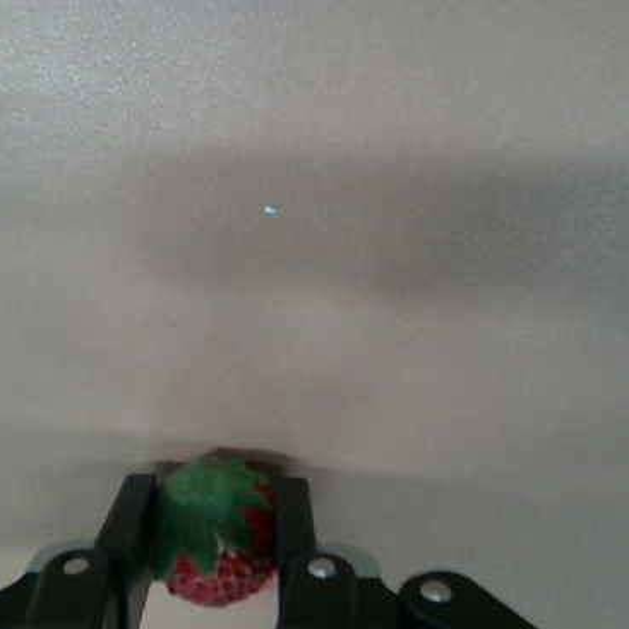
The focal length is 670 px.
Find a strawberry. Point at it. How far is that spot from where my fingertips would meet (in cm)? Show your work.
Where the fingertips would meet: at (219, 516), depth: about 16.4 cm
Strawberry: at (215, 556), depth: about 13.5 cm
Forward = object depth - fingertip depth = 13.5 - 16.4 = -2.9 cm
Right of the fingertips: about 0.1 cm
Down from the fingertips: about -0.2 cm
Straight-line distance = sqrt(forward^2 + right^2 + down^2) = sqrt((-2.9)^2 + 0.1^2 + (-0.2)^2) = 2.9 cm
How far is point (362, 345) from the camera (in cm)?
15.3
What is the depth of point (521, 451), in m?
0.156
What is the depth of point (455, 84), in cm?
14.0
